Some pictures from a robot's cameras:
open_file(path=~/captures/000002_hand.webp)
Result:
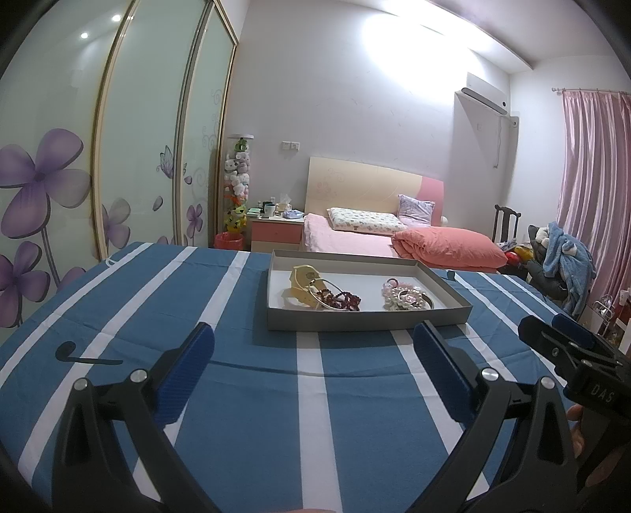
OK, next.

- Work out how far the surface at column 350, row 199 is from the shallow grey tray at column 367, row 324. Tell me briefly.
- Approximately 210.3 centimetres.
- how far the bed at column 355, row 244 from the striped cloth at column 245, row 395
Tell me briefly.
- Approximately 153.2 centimetres.
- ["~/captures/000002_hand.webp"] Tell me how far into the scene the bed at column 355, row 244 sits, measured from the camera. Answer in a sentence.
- That's 167.1 centimetres.
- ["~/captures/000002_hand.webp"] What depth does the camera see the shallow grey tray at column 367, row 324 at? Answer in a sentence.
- Its depth is about 30.9 centimetres.
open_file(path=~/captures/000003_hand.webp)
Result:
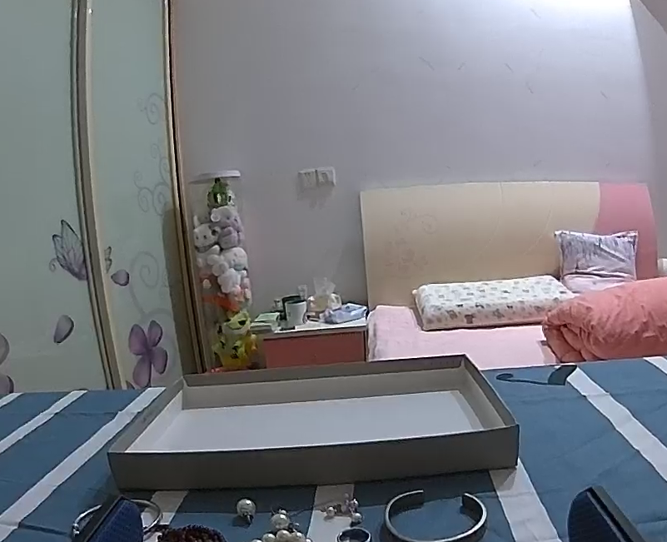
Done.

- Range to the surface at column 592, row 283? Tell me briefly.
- 210.9 centimetres, roughly.
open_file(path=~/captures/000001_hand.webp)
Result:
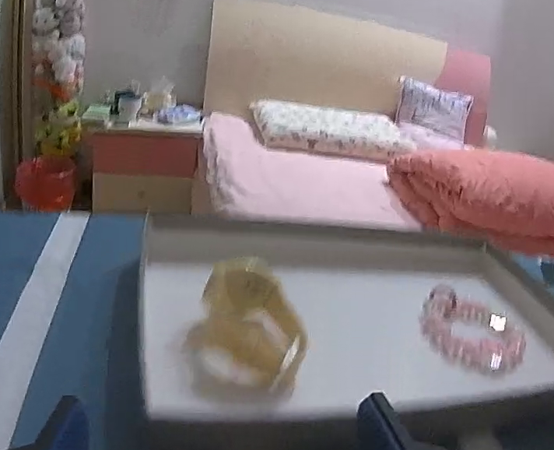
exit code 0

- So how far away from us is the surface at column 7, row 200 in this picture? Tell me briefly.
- Roughly 195.7 centimetres.
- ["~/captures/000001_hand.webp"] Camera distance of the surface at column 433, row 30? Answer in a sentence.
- I'd say 228.7 centimetres.
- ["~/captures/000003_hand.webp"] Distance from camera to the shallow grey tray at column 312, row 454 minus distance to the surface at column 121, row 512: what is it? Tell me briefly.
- Roughly 26.9 centimetres.
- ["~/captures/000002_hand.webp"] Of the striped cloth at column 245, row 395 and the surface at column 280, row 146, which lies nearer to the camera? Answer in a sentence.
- The striped cloth at column 245, row 395 sits closer.
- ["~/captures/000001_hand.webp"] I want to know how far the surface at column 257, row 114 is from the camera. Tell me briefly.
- Around 205.9 centimetres.
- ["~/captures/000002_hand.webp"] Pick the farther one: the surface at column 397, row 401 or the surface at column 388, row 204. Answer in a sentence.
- It would be the surface at column 388, row 204.
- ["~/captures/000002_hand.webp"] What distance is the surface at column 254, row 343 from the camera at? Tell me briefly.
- 26.8 centimetres, roughly.
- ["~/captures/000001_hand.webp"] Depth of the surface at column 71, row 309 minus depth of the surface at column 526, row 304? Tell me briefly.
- Just about -9.4 centimetres.
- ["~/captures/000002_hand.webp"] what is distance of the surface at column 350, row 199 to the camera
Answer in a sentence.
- I'd say 229.1 centimetres.
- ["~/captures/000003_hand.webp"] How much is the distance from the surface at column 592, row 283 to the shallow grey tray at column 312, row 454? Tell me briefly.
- Looks like 211.0 centimetres.
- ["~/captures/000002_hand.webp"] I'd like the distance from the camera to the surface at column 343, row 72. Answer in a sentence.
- I'd say 188.8 centimetres.
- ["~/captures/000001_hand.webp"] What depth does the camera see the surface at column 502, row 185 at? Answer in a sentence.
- It's roughly 126.9 centimetres from the lens.
